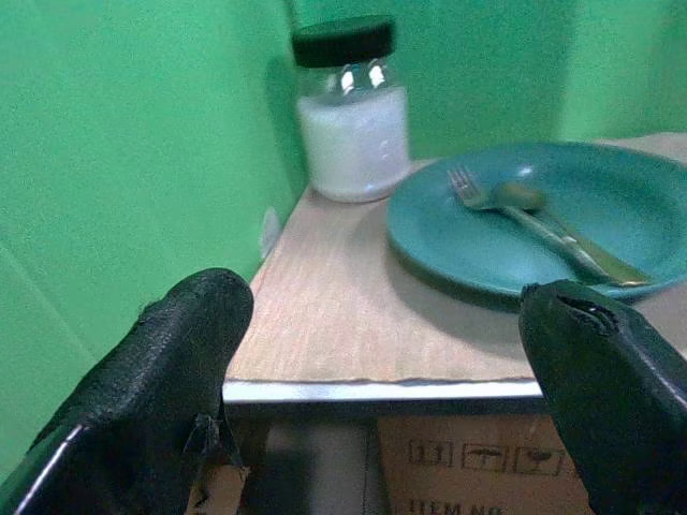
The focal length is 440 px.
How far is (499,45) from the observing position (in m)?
0.452

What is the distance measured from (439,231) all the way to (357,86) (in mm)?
151

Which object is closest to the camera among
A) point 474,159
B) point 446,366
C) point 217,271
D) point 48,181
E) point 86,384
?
point 86,384

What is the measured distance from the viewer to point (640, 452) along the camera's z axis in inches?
2.54

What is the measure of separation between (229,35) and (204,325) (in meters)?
0.324

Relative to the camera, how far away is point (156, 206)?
256mm

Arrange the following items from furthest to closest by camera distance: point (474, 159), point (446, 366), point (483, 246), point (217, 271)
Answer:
1. point (474, 159)
2. point (483, 246)
3. point (446, 366)
4. point (217, 271)

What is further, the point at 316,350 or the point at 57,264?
the point at 316,350

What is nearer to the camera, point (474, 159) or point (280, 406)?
point (280, 406)

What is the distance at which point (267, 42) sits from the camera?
0.394 metres

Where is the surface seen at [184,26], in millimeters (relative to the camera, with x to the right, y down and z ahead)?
(-106, -152, 283)

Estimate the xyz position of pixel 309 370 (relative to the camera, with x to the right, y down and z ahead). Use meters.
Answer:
(-0.023, 0.070, 0.275)

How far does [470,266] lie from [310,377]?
0.146m

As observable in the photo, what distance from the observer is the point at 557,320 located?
0.085 meters

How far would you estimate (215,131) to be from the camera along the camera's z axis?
0.315 m

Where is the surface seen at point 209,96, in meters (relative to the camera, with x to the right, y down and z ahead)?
(-0.097, -0.116, 0.309)

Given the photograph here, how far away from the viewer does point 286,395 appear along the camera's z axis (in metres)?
0.266

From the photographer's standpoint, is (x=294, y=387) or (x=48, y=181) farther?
(x=294, y=387)

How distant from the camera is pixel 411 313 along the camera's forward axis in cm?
30.3

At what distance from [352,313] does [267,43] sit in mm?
260

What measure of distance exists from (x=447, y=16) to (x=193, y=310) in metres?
0.464

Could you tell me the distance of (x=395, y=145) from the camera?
1.410ft

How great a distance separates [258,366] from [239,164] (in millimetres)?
158
